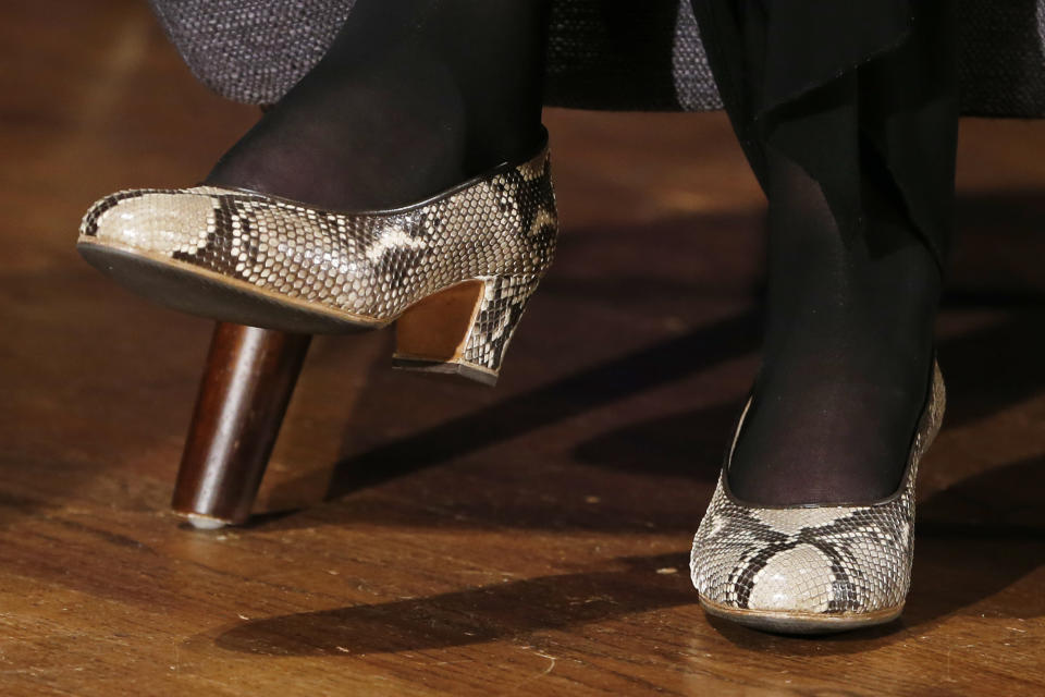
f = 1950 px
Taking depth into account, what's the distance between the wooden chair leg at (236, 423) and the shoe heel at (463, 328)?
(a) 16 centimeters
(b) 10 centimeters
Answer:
(a)
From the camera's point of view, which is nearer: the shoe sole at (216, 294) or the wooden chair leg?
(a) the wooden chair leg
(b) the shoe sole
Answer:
(b)
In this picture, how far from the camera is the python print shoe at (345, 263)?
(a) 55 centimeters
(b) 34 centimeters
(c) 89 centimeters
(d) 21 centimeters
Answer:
(c)
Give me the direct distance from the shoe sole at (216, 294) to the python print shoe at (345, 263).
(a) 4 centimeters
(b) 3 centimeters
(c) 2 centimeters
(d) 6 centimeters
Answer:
(d)
